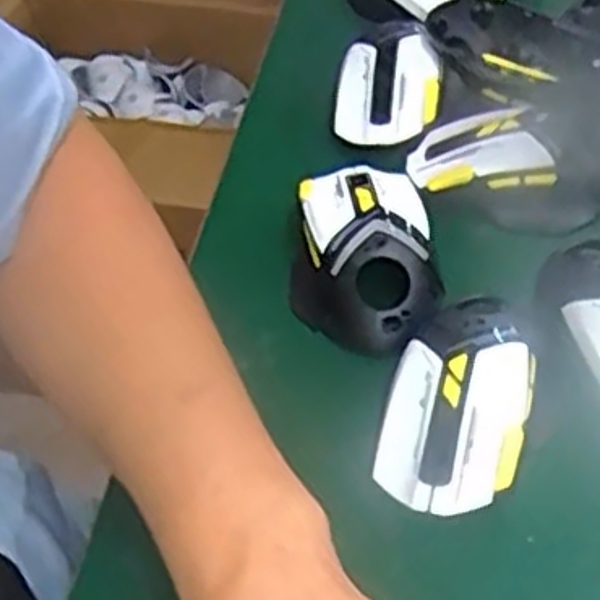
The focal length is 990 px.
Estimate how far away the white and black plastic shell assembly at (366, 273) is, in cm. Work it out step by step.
Edges: (366, 165), (366, 356)
Physical size ~ 9.6 cm
Apparent size = 356 - 165 = 191 px
Distance = focal length * physical size / apparent size = 990 * 9.6 / 191 = 49.8 cm
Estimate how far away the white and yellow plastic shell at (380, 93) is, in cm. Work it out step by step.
Edges: (388, 23), (388, 146)
Physical size ~ 7.3 cm
Apparent size = 146 - 23 = 123 px
Distance = focal length * physical size / apparent size = 990 * 7.3 / 123 = 58.8 cm
